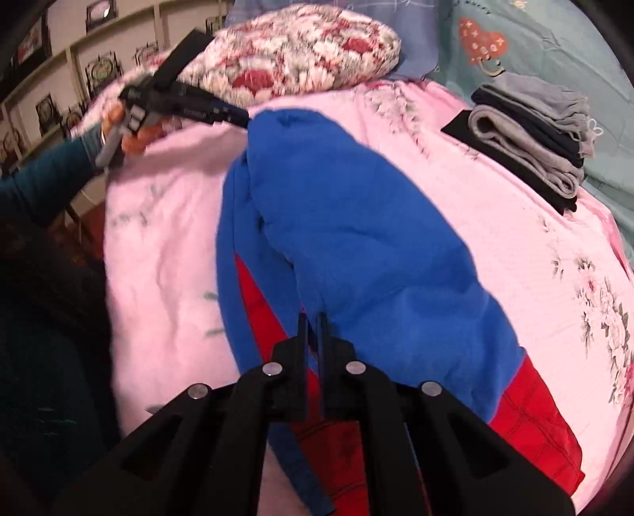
**What's the 3D distance the spot near (356,222) to the point at (406,245)?**
My estimate is 4.3 cm.

**What's the depth of the point at (129,282) in this frame?**
Close to 17.6 cm.

**For this photo, is the spot near (356,222) or the point at (329,109) closer to the camera?**
The spot near (356,222) is closer to the camera.

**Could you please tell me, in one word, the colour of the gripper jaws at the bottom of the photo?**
Black

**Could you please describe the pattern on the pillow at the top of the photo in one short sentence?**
It has a dense floral pattern with red and pale flowers.

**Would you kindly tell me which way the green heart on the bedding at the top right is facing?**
The heart is red-orange, not green.

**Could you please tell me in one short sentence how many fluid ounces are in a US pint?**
There are 16 US fluid ounces in a US pint.

**How far is the point at (382,344) from where the picture was taken?**
About 13.2 cm.

